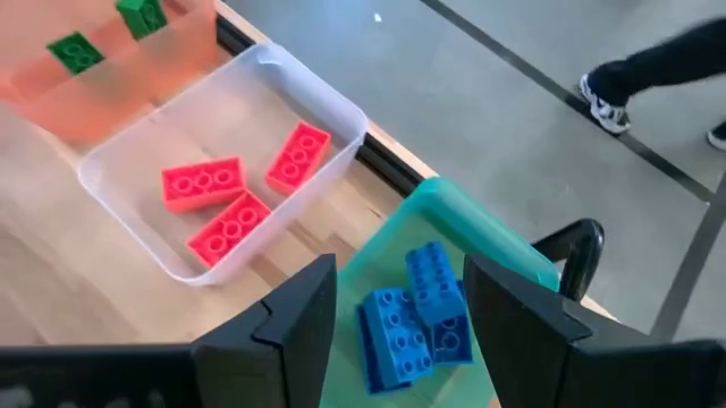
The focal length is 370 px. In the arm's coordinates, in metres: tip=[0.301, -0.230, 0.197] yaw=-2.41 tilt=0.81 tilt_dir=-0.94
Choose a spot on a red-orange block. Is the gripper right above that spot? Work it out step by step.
Red-orange block: at (228, 228)
Spot straight below the gripper: (355, 336)
Offset right in the image ~ -0.106 m
Offset up in the image ~ 0.079 m
Image right, in the arm's axes = (cos(yaw), sin(yaw)) = (cos(-2.41), sin(-2.41)) = (-0.744, -0.668)
Image up, in the arm's axes = (-sin(yaw), cos(yaw)) = (0.668, -0.744)
Move = offset right * image right + offset up * image up = -0.106 * (-0.744, -0.668) + 0.079 * (0.668, -0.744) = (0.132, 0.012) m
Target = tip + move = (0.301, -0.230) + (0.132, 0.012) = (0.433, -0.218) m
Distance to move = sqrt(0.132**2 + 0.012**2) = 0.133 m
Lined up (within 0.02 m)? 0.133 >= 0.02, so no
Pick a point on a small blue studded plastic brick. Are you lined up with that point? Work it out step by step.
Small blue studded plastic brick: at (371, 372)
Spot straight below the gripper: (355, 336)
Offset right in the image ~ 0.011 m
Offset up in the image ~ -0.026 m
Image right, in the arm's axes = (cos(yaw), sin(yaw)) = (cos(-2.41), sin(-2.41)) = (-0.744, -0.668)
Image up, in the arm's axes = (-sin(yaw), cos(yaw)) = (0.668, -0.744)
Move = offset right * image right + offset up * image up = 0.011 * (-0.744, -0.668) + (-0.026) * (0.668, -0.744) = (-0.026, 0.012) m
Target = tip + move = (0.301, -0.230) + (-0.026, 0.012) = (0.275, -0.218) m
Distance to move = sqrt((-0.026)**2 + 0.012**2) = 0.029 m
Lined up (within 0.02 m)? 0.029 >= 0.02, so no
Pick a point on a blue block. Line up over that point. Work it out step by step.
Blue block: at (437, 295)
Spot straight below the gripper: (355, 336)
Offset right in the image ~ 0.055 m
Offset up in the image ~ 0.025 m
Image right, in the arm's axes = (cos(yaw), sin(yaw)) = (cos(-2.41), sin(-2.41)) = (-0.744, -0.668)
Image up, in the arm's axes = (-sin(yaw), cos(yaw)) = (0.668, -0.744)
Move = offset right * image right + offset up * image up = 0.055 * (-0.744, -0.668) + 0.025 * (0.668, -0.744) = (-0.024, -0.055) m
Target = tip + move = (0.301, -0.230) + (-0.024, -0.055) = (0.277, -0.285) m
Distance to move = sqrt((-0.024)**2 + (-0.055)**2) = 0.060 m
Lined up to begin with (within 0.02 m)? 0.060 >= 0.02, so no
